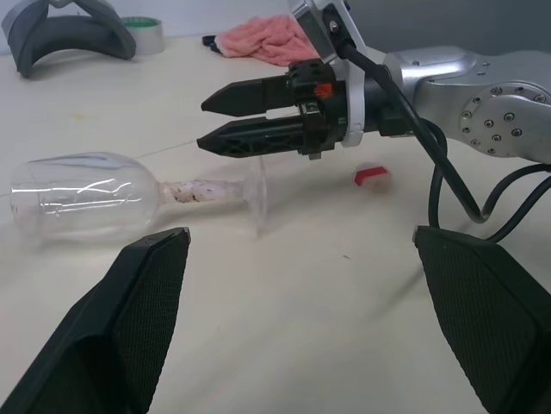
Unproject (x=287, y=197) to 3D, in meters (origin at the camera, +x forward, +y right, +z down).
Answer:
(0.314, 0.011, -0.010)

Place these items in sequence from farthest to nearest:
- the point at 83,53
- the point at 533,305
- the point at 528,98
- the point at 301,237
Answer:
the point at 83,53 → the point at 301,237 → the point at 528,98 → the point at 533,305

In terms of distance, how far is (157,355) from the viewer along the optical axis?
75mm

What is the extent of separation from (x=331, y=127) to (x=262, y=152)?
0.164ft

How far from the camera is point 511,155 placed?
0.726 ft

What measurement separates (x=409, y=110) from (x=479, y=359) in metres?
0.144

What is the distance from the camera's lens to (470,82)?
0.213 m

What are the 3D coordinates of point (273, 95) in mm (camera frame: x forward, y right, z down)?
(264, -2, -88)

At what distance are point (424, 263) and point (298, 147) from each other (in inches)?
5.99

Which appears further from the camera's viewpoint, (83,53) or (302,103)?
(83,53)

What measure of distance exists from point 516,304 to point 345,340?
0.527ft

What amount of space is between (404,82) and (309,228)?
0.430 feet

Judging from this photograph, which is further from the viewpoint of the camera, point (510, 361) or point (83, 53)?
point (83, 53)

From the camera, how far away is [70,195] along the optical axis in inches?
9.06

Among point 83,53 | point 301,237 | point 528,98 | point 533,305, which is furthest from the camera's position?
point 83,53

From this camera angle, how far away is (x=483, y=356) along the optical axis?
70 millimetres

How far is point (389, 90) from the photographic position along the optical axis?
0.616 ft

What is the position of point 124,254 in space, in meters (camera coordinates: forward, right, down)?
(0.075, -0.034, 0.010)

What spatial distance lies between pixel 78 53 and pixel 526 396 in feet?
2.307

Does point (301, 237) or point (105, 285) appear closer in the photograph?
point (105, 285)

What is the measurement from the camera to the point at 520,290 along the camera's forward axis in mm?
64

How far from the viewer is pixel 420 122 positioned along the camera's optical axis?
0.183 metres

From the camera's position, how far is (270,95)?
10.41 inches
